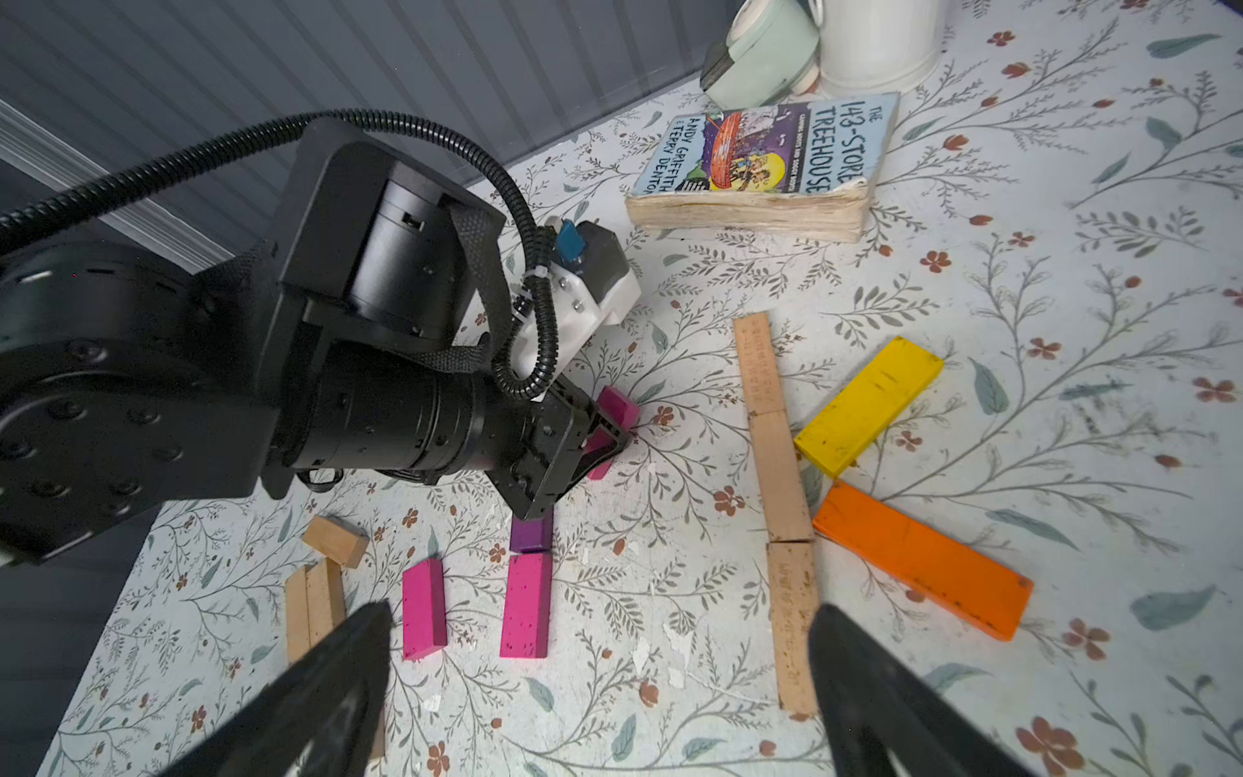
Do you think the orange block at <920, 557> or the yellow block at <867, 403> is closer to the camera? the orange block
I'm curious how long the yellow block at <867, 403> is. ~3.7 inches
